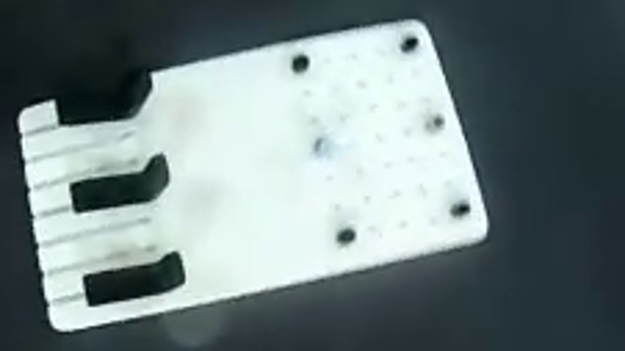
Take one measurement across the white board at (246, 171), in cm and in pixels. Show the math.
Physical span ≈ 16.0 cm
Edge pixels: (222, 55), (272, 288)
Apparent span = √((272 - 222)² + (288 - 55)²) = 238 px
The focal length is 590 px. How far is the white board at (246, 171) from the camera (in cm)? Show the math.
Depth = focal length × physical span / apparent span = 590 × 16.0 / 238 = 39.7 cm
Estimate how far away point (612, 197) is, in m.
0.377
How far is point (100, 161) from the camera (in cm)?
37.4
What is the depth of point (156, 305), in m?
0.369
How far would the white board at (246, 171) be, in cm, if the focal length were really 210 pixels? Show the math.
Depth = focal length × physical span / apparent span = 210 × 16.0 / 238 = 14.1 cm
